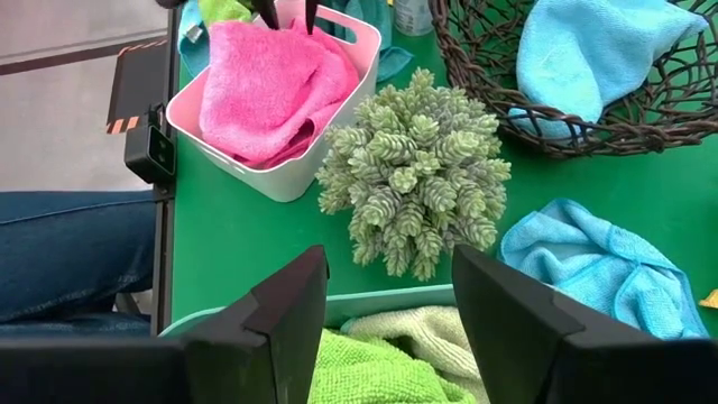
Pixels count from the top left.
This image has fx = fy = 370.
### How far should you strafe to line up with the white tub at (259, 168)?
101 mm to the left

### How far is the white tub at (259, 168) in front of your fingers, counting only the gripper's forward direction?
approx. 227 mm

